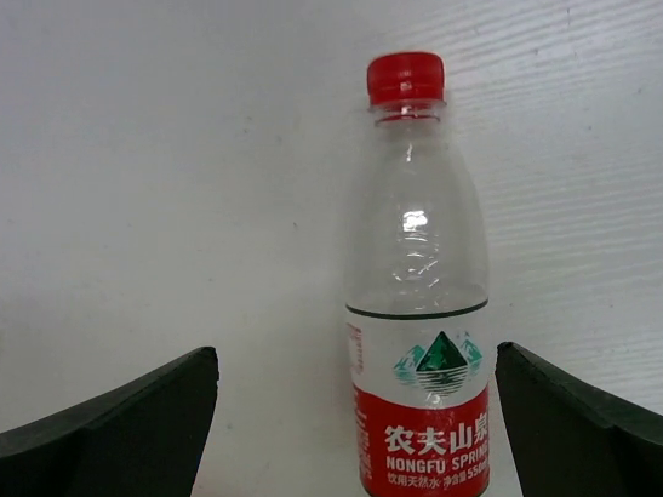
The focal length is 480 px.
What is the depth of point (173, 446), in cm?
11.5
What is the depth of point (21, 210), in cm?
28.3
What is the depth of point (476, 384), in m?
0.201
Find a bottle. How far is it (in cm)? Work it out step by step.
Position in the image: (415, 283)
Edges: (347, 318), (485, 307)
Size in the image = sqrt((485 - 347)^2 + (318 - 307)^2) = 138 px
Actual size: about 5.8 cm
Distance from the camera = focal length * actual size / size in the image = 480 * 5.8 / 138 = 20.2 cm
